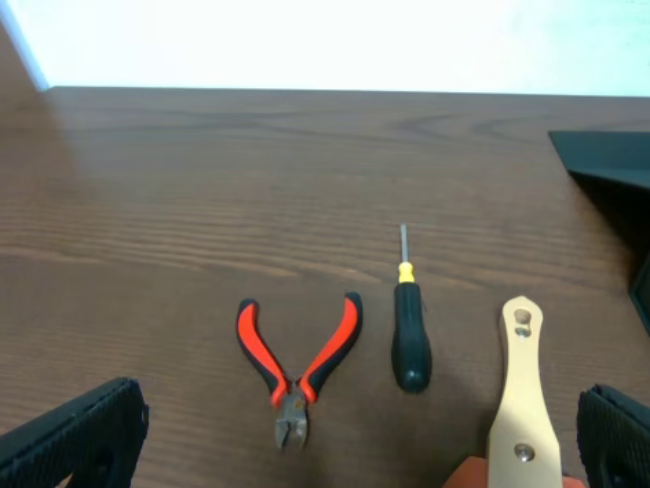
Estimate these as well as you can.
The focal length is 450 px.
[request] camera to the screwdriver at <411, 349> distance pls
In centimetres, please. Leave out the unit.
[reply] 26.5
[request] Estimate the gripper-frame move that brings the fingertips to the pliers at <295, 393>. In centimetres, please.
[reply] left 3.9, then down 11.5, then forward 12.3
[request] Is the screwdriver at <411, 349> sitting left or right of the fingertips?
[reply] right
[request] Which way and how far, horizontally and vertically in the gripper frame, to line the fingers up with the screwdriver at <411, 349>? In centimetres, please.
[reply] right 2.8, then down 9.8
